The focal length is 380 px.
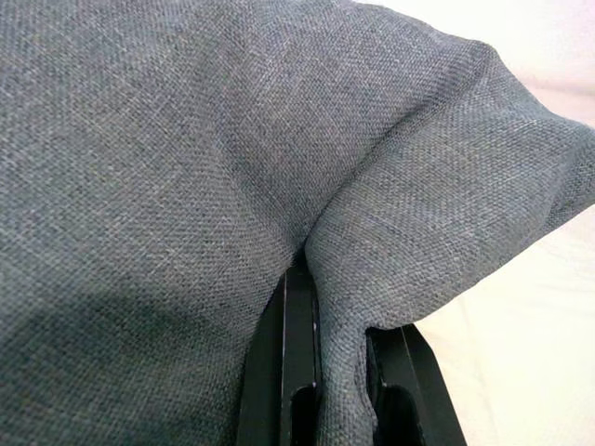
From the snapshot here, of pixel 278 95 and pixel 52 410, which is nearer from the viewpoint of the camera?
pixel 52 410

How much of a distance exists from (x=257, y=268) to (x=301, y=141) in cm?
3.0

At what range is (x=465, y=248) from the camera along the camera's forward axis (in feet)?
0.228

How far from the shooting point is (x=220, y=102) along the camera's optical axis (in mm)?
74

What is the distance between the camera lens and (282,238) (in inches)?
3.38

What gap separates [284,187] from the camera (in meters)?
0.085

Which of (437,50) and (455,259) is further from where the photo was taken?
(437,50)

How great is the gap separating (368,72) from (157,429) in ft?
0.281

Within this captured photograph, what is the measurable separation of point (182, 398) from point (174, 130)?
4.8cm

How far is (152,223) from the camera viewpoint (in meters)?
0.063

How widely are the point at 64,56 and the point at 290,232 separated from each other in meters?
0.054

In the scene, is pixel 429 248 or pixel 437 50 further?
pixel 437 50

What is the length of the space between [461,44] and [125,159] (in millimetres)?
84

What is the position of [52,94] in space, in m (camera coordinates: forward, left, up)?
(0.062, 0.040, 0.021)

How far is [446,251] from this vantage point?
69 mm

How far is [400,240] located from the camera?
2.80 inches

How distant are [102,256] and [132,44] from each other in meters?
0.037

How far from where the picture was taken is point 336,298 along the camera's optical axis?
0.071 m

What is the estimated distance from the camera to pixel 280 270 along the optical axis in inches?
3.32

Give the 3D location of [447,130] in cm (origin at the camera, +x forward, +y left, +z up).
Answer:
(8.5, -3.4, 2.0)

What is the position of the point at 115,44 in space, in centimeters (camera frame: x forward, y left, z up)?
(6.5, 3.1, 3.1)
